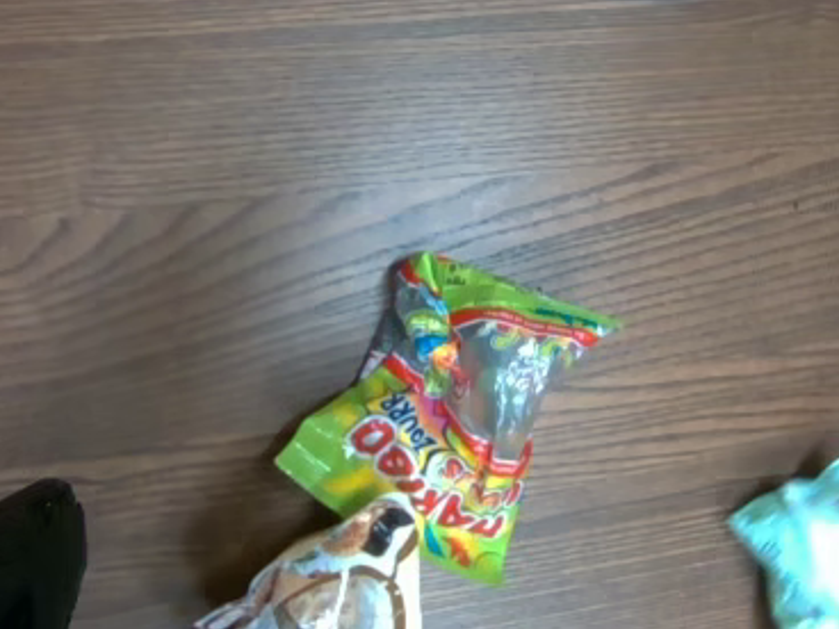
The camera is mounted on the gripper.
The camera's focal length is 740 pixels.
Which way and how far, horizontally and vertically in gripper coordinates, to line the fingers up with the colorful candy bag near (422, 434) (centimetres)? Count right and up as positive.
(-2.1, -16.6)
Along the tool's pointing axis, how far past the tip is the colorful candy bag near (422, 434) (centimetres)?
22.2
